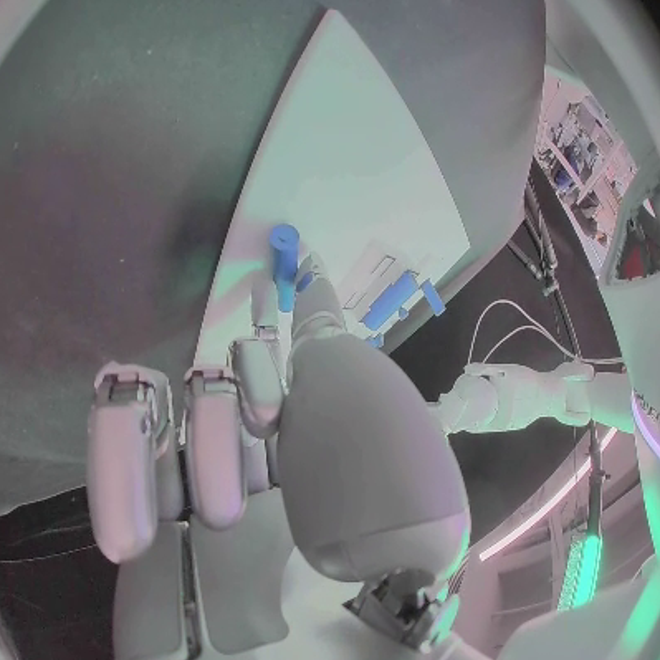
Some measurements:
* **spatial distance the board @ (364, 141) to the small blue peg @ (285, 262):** 0.061 m.
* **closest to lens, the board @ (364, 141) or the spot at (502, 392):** The board @ (364, 141).
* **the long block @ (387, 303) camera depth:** 0.203 m.
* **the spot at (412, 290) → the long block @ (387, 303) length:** 0.025 m.
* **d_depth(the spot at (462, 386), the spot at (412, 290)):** 0.185 m.
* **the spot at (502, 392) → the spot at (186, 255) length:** 0.496 m.
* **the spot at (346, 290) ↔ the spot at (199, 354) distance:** 0.122 m.
